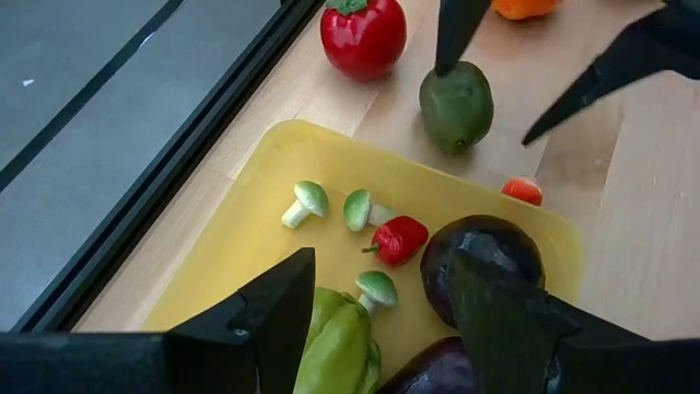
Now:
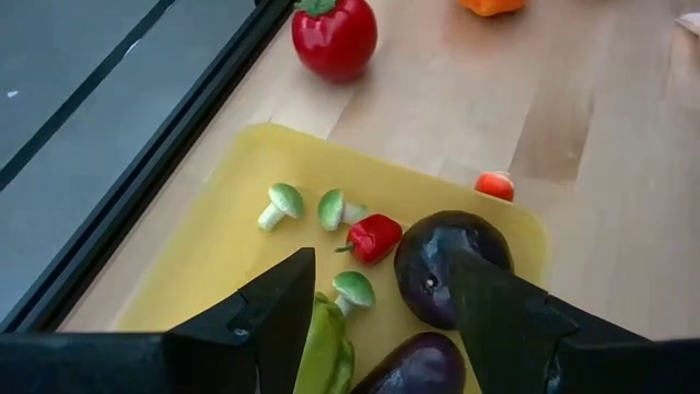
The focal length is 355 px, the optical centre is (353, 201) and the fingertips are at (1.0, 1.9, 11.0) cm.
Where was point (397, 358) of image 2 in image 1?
[424, 361]
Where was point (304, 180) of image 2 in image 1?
[331, 178]
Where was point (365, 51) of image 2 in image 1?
[394, 51]
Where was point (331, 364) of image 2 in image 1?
[361, 366]
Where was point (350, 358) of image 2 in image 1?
[377, 359]
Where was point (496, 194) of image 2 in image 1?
[525, 199]
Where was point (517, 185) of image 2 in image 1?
[545, 191]
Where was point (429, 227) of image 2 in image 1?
[457, 230]
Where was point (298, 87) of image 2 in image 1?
[324, 84]
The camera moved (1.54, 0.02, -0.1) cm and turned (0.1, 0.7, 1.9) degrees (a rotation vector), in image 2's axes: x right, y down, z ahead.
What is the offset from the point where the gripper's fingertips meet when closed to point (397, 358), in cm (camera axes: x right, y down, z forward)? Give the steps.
Match in image 1: (424, 361)
Lens distortion: small
Corrected for the turn = (424, 361) rotated by (-0.1, -0.7, -1.9) degrees = (425, 359)
Parallax in x = 425 - 397 = 28 px
Pixels from centre = 425 - 353 = 72 px
Depth = (focal length * move right - pixels from centre * move ahead) / parallax = (355 * 1.54 - 72 * (-0.1)) / 28 = (546.7 - (-7.2)) / 28 = 553.9 / 28 = 19.8 cm
Right of the camera = (x - centre x) * depth / focal length = (397 - 353) * 19.8 / 355 = 2.5 cm
Down from the camera = (y - centre y) * depth / focal length = (358 - 201) * 19.8 / 355 = 8.8 cm
From the fingertips = (right, down, depth) - fingertips = (2.5, 8.8, 19.8) - (1.0, 1.9, 11.0) = (1.5, 6.9, 8.8) cm
If I closed now, would that point be between the fingertips? no
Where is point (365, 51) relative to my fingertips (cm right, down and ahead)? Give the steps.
Match in image 1: (394, 51)
Lens distortion: small
Corrected for the turn = (394, 51) rotated by (-0.1, -0.7, -1.9) degrees = (385, 51)
Parallax in x = 385 - 365 = 20 px
Pixels from centre = 385 - 353 = 32 px
Depth = (focal length * move right - pixels from centre * move ahead) / parallax = (355 * 1.54 - 32 * (-0.1)) / 20 = (546.7 - (-3.2)) / 20 = 549.9 / 20 = 27.5 cm
Right of the camera = (x - centre x) * depth / focal length = (365 - 353) * 27.5 / 355 = 0.9 cm
Down from the camera = (y - centre y) * depth / focal length = (51 - 201) * 27.5 / 355 = -11.6 cm
From the fingertips = (right, down, depth) - fingertips = (0.9, -11.6, 27.5) - (1.0, 1.9, 11.0) = (-0.1, -13.5, 16.5) cm
If I closed now, would that point be between the fingertips? no
